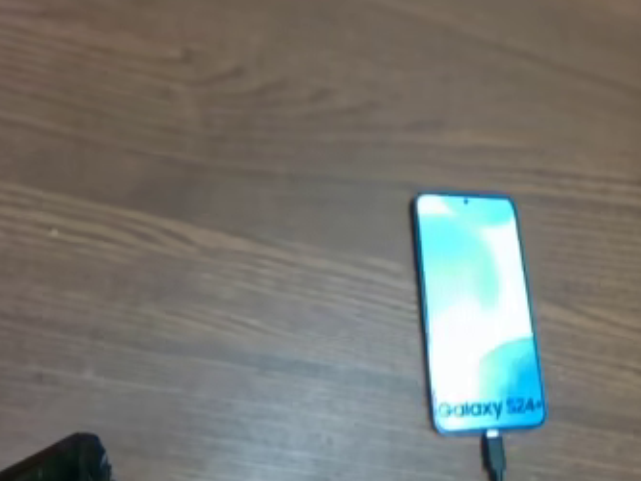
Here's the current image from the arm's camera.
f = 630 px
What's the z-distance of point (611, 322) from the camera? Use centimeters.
About 42.0cm.
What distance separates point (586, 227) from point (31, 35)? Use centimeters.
Around 39.6cm.
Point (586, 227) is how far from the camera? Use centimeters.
The depth is 44.5cm.
